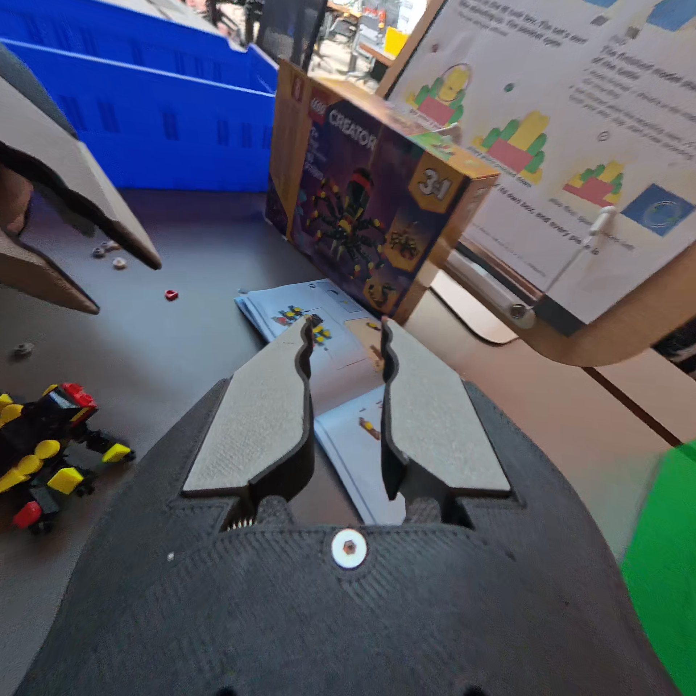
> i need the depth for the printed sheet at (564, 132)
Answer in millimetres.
225 millimetres
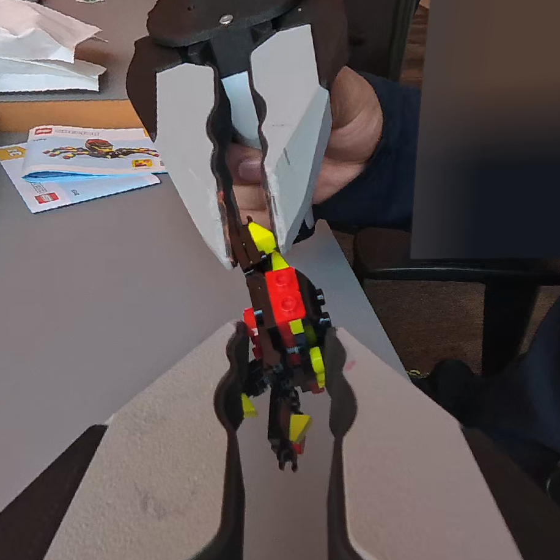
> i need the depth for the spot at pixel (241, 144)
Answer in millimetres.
255 millimetres
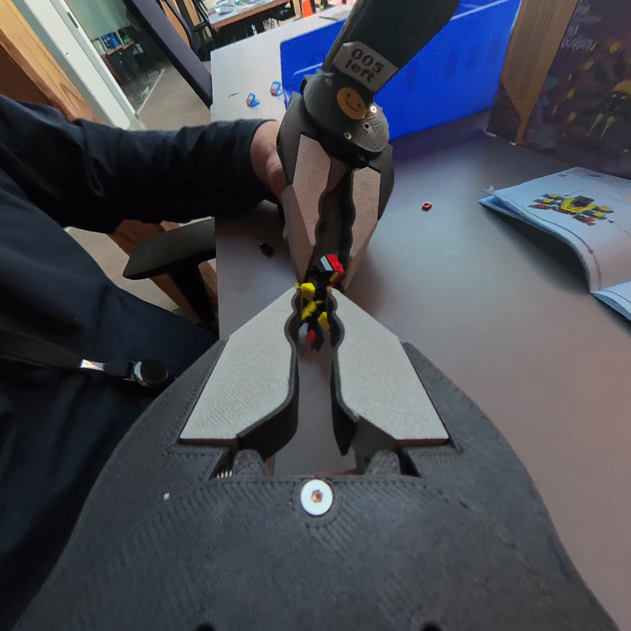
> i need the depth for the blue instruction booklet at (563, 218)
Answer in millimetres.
198 millimetres
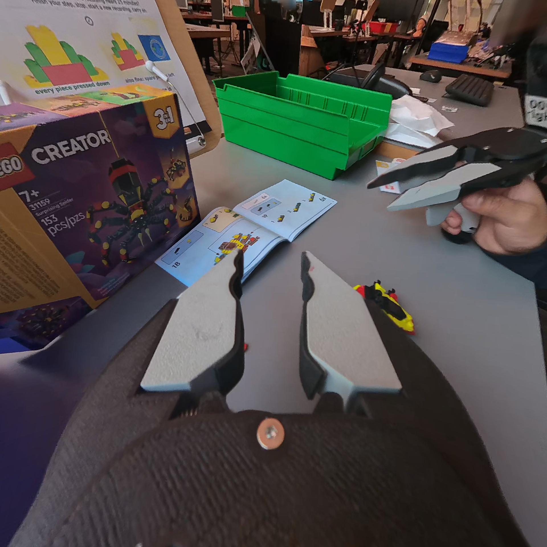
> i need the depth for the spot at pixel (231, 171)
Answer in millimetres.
410 millimetres
